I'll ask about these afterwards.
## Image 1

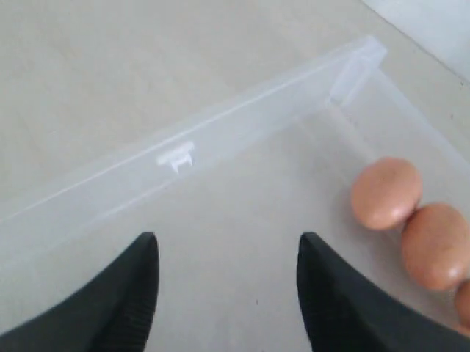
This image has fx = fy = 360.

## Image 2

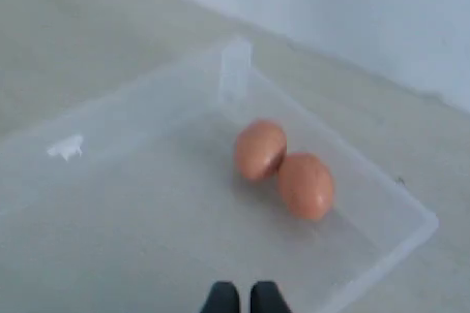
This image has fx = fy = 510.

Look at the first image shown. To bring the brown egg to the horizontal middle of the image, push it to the left.
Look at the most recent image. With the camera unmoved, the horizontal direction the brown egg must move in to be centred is left.
